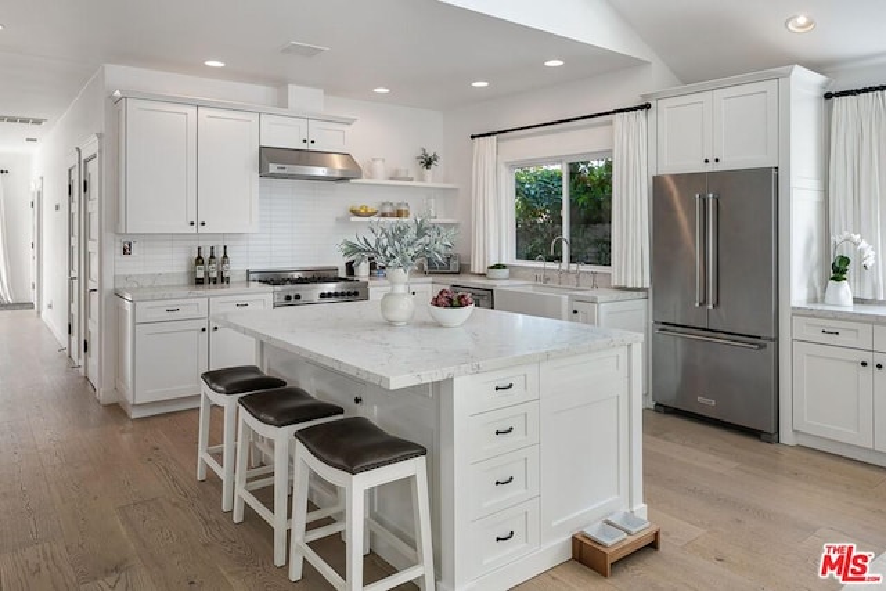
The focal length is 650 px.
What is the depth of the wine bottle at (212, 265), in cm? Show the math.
Edges: (212, 245), (212, 284)
Real size ≈ 32.2 cm
Size in pixels = 284 − 245 = 39 px
Distance from the camera = focal length × real size ÷ size in pixels = 650 × 32.2 ÷ 39 = 536.7 cm
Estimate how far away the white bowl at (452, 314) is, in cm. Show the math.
Edges: (429, 307), (475, 308)
Real size ≈ 21.8 cm
Size in pixels = √((475 − 429)² + (308 − 307)²) = 46 px
Distance from the camera = focal length × real size ÷ size in pixels = 650 × 21.8 ÷ 46 = 308.0 cm
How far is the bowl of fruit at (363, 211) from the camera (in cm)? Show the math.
Edges: (349, 210), (377, 210)
Real size ≈ 27.1 cm
Size in pixels = 377 − 349 = 28 px
Distance from the camera = focal length × real size ÷ size in pixels = 650 × 27.1 ÷ 28 = 629.1 cm
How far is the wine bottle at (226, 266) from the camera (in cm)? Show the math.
Edges: (225, 245), (226, 284)
Real size ≈ 32.9 cm
Size in pixels = √((226 − 225)² + (284 − 245)²) = 39 px
Distance from the camera = focal length × real size ÷ size in pixels = 650 × 32.9 ÷ 39 = 548.3 cm
